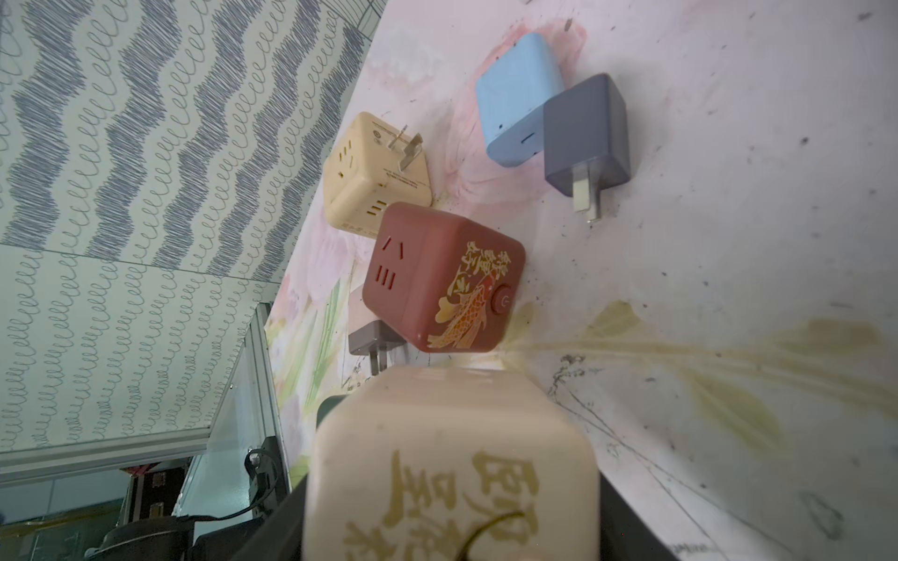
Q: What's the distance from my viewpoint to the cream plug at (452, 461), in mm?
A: It's roughly 58 millimeters from the lens.
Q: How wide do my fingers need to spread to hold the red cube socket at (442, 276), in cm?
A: About 7.6 centimeters, judging by the image.
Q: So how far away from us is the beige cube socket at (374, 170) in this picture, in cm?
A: Roughly 19.4 centimeters from the viewpoint.
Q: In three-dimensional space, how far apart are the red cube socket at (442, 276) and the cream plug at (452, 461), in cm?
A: Straight line: 7.8 centimeters.
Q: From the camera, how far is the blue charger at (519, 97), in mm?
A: It's roughly 151 millimeters from the lens.
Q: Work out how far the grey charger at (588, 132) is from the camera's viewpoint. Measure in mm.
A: I'd say 122 millimeters.
